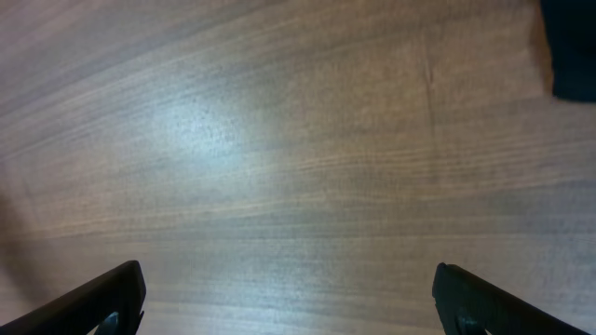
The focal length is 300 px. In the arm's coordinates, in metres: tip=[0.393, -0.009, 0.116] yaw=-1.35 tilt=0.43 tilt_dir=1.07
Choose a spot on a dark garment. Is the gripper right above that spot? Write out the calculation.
Dark garment: pixel (570, 14)
Going straight down, the gripper lands at: (355, 191)
Error right in the picture ≈ 0.107 m
Error up in the picture ≈ 0.104 m
Picture right, in the arm's axes = (cos(yaw), sin(yaw)) = (cos(-1.35), sin(-1.35)) = (0.219, -0.976)
Picture up, in the arm's axes = (-sin(yaw), cos(yaw)) = (0.976, 0.219)
Move = error right × picture right + error up × picture up = 0.107 × (0.219, -0.976) + 0.104 × (0.976, 0.219) = (0.125, -0.082) m
New position = tip + move = (0.393, -0.009) + (0.125, -0.082) = (0.518, -0.091) m
Length of the move = √(0.125² + (-0.082)²) = 0.149 m
Lined up (within 0.02 m)? 0.149 ≥ 0.02, so no
